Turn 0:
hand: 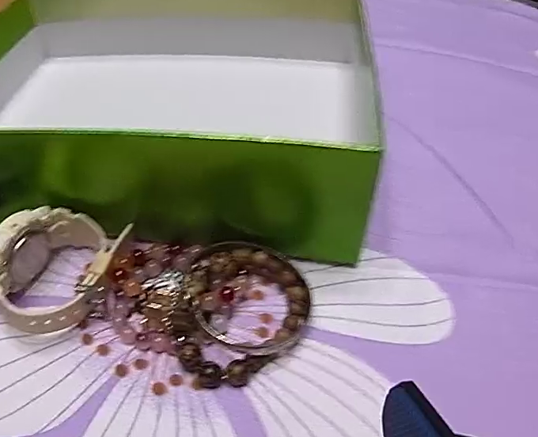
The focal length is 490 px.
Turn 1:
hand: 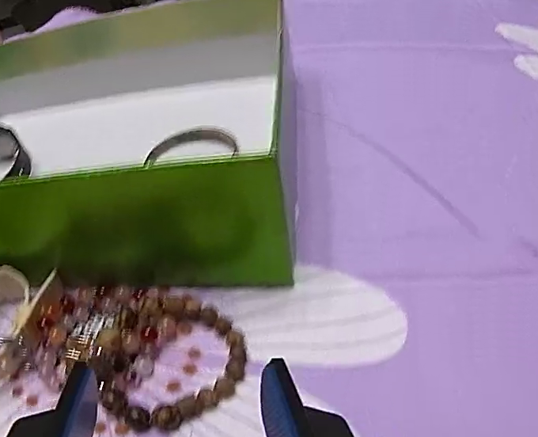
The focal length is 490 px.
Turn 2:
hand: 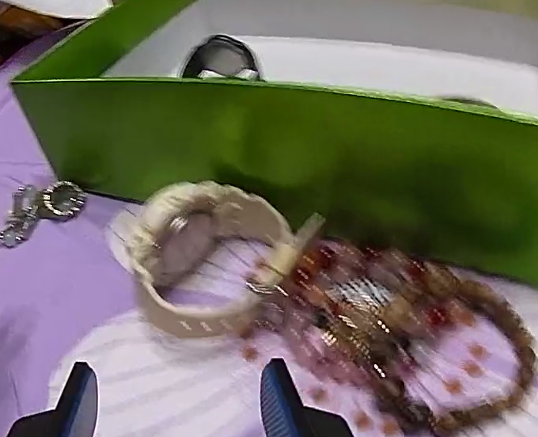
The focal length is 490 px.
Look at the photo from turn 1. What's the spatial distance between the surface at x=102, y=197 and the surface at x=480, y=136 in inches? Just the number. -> 9.2
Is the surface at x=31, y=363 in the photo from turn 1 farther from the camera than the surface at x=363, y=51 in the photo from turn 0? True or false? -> false
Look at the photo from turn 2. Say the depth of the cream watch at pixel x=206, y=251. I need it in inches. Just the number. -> 8.2
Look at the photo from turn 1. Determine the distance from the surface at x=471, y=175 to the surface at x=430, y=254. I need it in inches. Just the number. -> 2.7
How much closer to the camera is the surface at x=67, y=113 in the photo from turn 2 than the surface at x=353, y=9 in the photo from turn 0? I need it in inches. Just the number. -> 4.7
